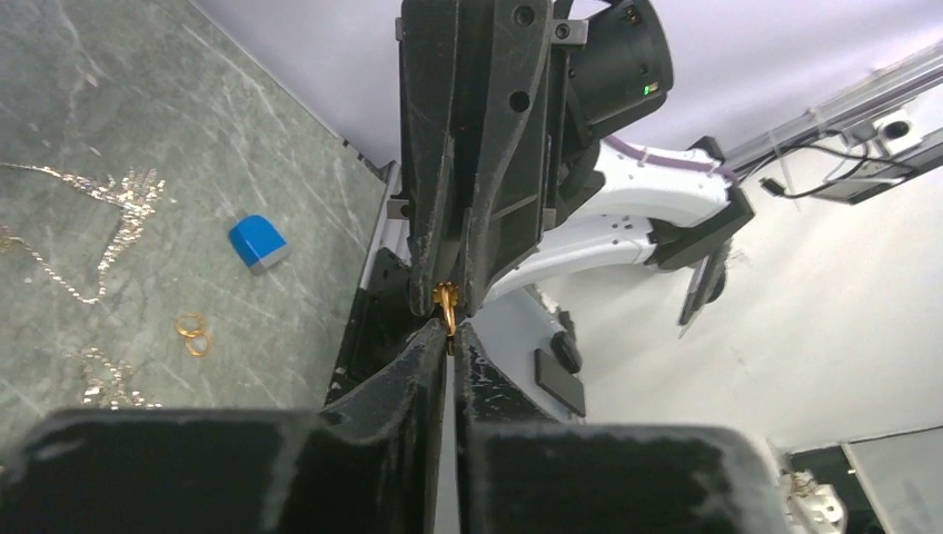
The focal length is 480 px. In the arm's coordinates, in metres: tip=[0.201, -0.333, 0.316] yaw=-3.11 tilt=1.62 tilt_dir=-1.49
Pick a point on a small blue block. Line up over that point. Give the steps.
Small blue block: at (260, 245)
Where the gripper would land: (77, 513)
Gap right in the picture ≈ 0.029 m
Gap up in the picture ≈ 0.246 m
Picture right, in the arm's axes = (cos(yaw), sin(yaw)) = (cos(-3.11), sin(-3.11)) = (-1.000, -0.032)
Picture up, in the arm's axes = (-sin(yaw), cos(yaw)) = (0.032, -1.000)
Move = gap right * picture right + gap up * picture up = 0.029 * (-1.000, -0.032) + 0.246 * (0.032, -1.000) = (-0.021, -0.247) m
Goal = tip + move = (0.201, -0.333) + (-0.021, -0.247) = (0.180, -0.580) m
Distance to move = sqrt((-0.021)^2 + (-0.247)^2) = 0.248 m
Already lined up (within 0.02 m)? 0.248 >= 0.02, so no
